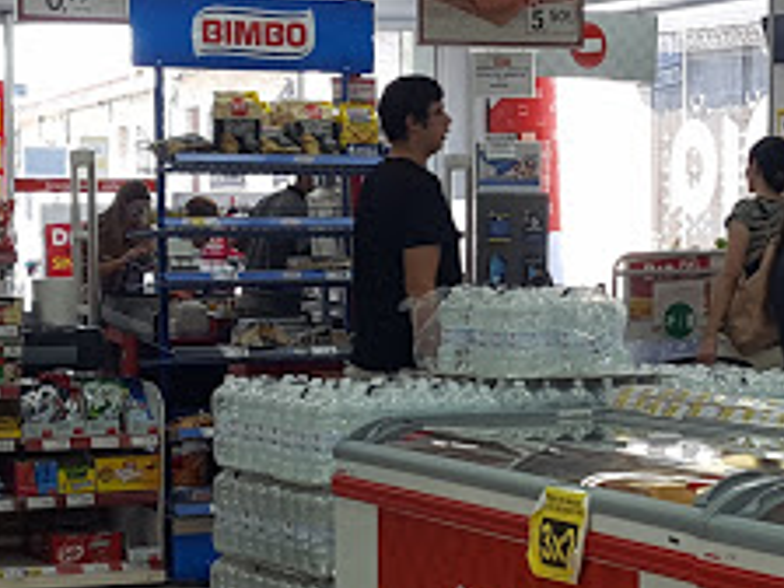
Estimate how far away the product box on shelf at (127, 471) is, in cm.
964.1
